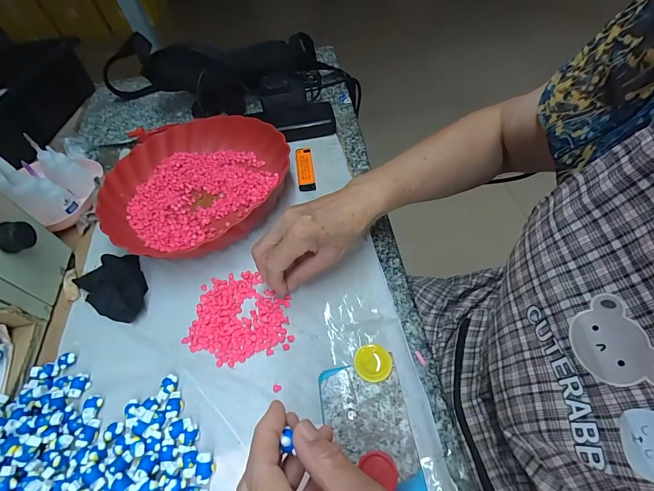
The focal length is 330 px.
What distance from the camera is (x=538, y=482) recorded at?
0.233 metres

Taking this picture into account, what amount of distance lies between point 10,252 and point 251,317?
0.257m

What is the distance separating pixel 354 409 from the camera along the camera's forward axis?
0.239 meters

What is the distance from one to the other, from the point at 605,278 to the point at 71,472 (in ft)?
1.411

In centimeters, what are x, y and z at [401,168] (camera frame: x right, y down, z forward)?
(8.0, -8.2, 34.9)

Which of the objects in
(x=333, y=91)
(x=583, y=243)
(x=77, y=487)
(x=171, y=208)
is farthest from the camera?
(x=333, y=91)

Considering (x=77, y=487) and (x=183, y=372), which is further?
(x=183, y=372)

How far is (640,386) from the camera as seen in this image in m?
0.173

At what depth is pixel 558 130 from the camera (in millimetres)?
272

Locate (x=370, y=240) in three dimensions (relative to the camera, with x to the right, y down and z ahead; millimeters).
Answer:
(53, -6, 395)

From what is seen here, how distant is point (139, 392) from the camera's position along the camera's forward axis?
31.6cm

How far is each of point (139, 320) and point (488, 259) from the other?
27.34 inches

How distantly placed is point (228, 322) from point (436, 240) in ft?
1.713

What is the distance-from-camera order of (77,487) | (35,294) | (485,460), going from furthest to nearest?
1. (35,294)
2. (485,460)
3. (77,487)

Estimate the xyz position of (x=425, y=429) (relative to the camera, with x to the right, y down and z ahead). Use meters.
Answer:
(0.082, 0.154, 0.274)

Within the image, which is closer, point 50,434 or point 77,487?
point 77,487

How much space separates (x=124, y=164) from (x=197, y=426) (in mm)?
378

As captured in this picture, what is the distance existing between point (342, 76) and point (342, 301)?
51.2 centimetres

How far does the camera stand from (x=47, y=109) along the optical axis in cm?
75.8

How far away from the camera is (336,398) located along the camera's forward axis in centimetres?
24.4

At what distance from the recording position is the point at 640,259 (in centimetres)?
18.5

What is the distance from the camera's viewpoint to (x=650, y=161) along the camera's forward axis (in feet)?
0.604
